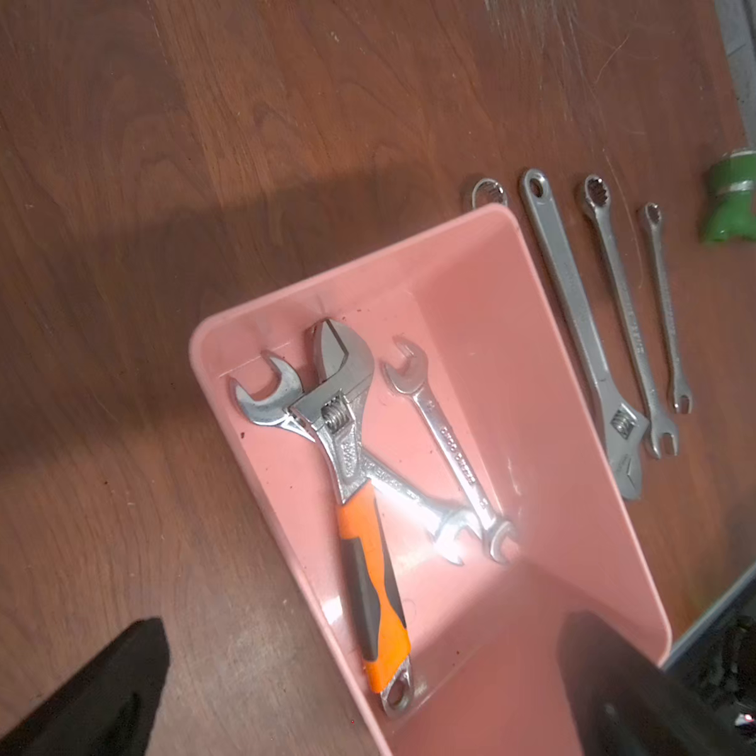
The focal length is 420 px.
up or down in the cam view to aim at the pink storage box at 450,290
Up in the wrist-cam view.
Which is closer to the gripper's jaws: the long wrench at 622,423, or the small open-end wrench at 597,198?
It would be the long wrench.
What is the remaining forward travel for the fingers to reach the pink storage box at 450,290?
Around 0.179 m forward.
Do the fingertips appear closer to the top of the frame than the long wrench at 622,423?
No.
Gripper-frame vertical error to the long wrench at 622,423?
It's 0.093 m down in the gripper's frame.
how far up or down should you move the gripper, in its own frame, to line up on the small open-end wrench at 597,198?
It's 0.058 m up in the gripper's frame.
